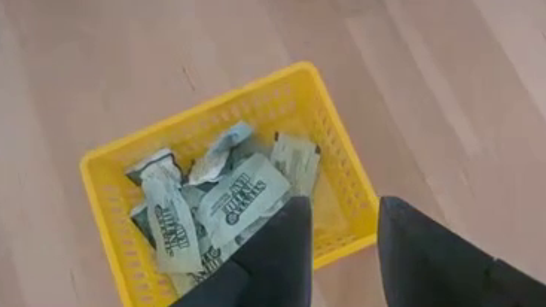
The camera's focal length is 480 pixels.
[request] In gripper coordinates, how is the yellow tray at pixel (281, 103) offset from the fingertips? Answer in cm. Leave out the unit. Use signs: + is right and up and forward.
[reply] (-1.6, -3.2, 20.8)
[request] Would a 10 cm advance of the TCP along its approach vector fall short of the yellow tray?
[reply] yes
